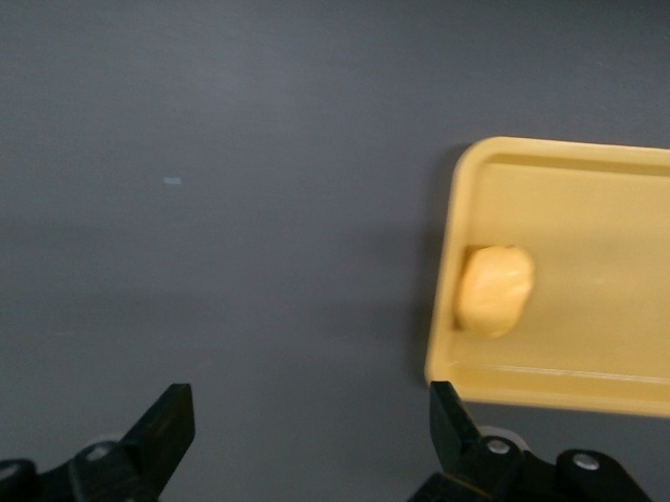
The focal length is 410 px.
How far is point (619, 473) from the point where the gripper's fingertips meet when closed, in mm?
104

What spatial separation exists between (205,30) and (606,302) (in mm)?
462

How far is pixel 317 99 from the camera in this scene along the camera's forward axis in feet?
1.219

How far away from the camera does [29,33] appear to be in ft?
1.206

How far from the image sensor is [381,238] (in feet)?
1.318

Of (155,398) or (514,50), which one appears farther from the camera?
(155,398)

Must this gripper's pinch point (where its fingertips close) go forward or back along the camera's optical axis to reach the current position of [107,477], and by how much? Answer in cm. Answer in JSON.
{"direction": "back", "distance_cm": 7.2}

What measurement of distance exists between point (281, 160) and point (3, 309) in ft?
1.146

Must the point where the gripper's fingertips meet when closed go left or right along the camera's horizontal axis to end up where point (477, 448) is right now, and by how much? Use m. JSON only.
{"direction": "right", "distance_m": 0.047}

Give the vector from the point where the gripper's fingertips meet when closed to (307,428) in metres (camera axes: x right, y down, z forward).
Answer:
(-0.025, 0.135, 0.296)

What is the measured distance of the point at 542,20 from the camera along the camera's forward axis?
1.138 ft

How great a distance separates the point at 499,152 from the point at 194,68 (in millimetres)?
285

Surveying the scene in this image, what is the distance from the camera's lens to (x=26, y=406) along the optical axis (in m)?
0.471

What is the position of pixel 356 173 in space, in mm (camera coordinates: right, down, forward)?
(17, -79, 387)

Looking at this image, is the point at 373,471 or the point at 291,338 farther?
the point at 373,471

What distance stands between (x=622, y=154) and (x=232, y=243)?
1.201 feet

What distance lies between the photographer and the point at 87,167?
1.301 ft

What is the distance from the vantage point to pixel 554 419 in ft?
1.457

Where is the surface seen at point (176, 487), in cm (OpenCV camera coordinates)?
(-19.8, 28.4, 49.1)

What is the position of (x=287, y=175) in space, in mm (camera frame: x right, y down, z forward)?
(-49, -77, 390)

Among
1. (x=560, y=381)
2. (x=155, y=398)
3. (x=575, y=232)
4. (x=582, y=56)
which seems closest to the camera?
(x=582, y=56)

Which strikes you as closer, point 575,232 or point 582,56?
point 582,56

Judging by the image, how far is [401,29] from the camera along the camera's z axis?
0.354 m

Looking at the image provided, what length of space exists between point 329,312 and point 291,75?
0.761 ft

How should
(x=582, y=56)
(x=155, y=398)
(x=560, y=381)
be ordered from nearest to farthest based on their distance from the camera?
(x=582, y=56)
(x=560, y=381)
(x=155, y=398)

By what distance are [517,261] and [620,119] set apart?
0.530 ft

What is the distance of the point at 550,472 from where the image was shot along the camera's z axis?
0.101 m
